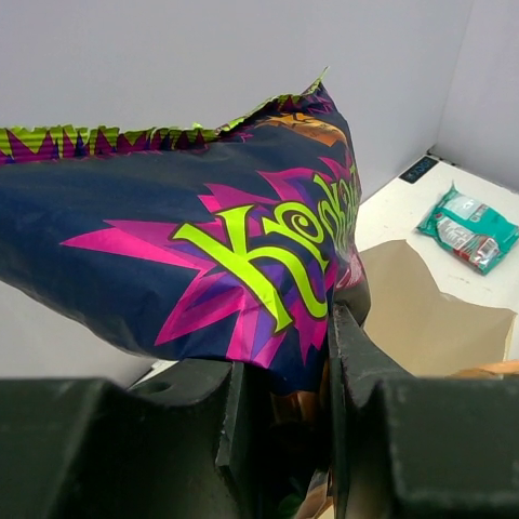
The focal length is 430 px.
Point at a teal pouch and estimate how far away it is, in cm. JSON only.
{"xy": [464, 224], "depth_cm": 71.7}
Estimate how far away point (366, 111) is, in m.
0.652
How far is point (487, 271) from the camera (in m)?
0.669
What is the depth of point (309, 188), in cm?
13.6
